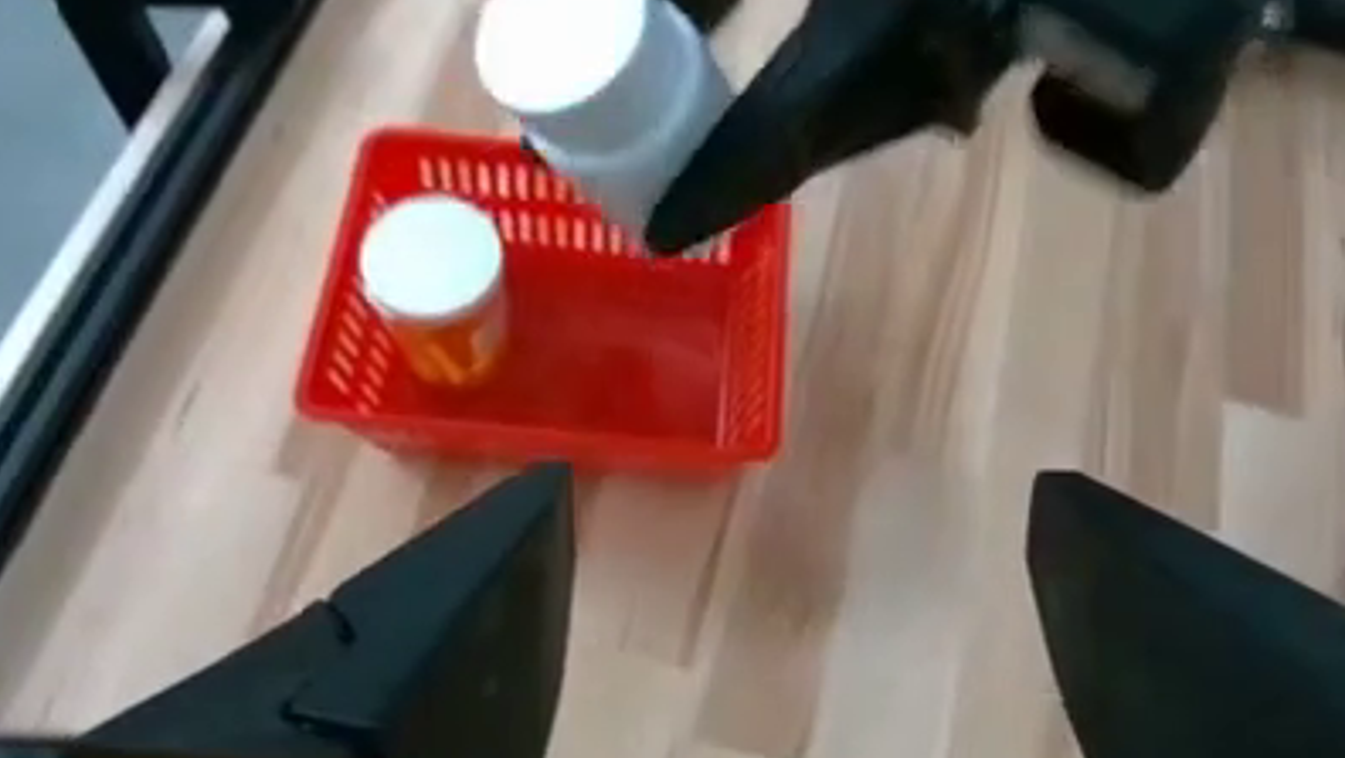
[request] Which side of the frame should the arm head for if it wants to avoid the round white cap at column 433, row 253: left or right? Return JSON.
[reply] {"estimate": "right"}
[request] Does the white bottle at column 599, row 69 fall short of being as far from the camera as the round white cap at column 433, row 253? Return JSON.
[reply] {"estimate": "yes"}
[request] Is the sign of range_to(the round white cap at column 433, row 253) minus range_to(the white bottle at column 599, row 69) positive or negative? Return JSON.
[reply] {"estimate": "positive"}
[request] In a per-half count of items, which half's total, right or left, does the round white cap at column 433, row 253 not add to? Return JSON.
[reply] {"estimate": "right"}
